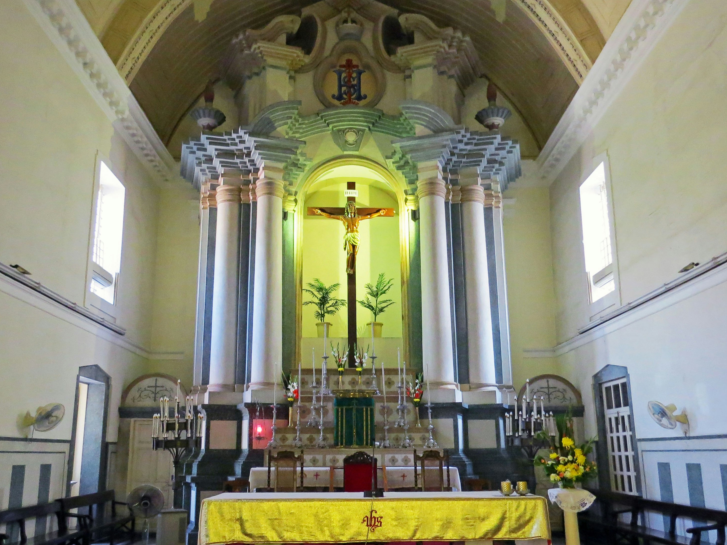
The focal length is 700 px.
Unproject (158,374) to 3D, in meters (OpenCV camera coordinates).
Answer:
(-4.03, 2.00, 13.66)

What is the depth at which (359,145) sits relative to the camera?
14711 mm

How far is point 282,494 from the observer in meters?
6.27

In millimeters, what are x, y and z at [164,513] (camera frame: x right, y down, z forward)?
(-2054, 2492, 7140)

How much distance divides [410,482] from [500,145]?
7062mm

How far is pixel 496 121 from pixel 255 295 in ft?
19.6

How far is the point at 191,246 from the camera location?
15368mm

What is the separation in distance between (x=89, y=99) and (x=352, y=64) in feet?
18.9

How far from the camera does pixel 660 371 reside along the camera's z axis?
1008 cm

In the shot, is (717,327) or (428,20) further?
(428,20)

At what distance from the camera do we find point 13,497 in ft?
29.6

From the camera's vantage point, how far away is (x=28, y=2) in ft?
31.1

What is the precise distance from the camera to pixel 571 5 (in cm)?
1241

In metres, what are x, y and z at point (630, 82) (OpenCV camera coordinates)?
(4.21, -3.00, 11.11)

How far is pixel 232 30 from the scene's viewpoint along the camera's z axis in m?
15.4

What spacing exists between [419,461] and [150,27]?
8.88 meters

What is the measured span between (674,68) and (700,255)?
268cm

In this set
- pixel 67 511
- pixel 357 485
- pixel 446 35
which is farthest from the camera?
pixel 446 35

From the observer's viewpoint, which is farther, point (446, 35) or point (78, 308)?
point (446, 35)

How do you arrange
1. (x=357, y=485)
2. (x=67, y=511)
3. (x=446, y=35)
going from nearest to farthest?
(x=357, y=485), (x=67, y=511), (x=446, y=35)

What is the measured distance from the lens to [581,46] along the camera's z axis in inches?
478

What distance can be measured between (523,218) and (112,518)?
10325 millimetres

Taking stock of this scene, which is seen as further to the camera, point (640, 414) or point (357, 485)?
point (640, 414)
